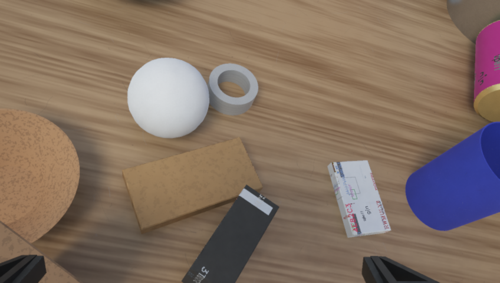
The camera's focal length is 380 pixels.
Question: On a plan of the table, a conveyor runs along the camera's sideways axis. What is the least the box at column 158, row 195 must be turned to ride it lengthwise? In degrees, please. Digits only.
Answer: 25

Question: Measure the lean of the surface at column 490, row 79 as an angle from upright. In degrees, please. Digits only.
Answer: 19

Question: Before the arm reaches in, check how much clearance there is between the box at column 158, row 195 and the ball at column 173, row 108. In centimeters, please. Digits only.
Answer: 1.3

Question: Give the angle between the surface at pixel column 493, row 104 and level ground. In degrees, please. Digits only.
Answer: 90

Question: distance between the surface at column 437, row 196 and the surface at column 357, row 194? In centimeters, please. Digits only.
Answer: 6.9

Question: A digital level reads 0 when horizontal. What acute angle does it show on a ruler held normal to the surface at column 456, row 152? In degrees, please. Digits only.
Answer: 1

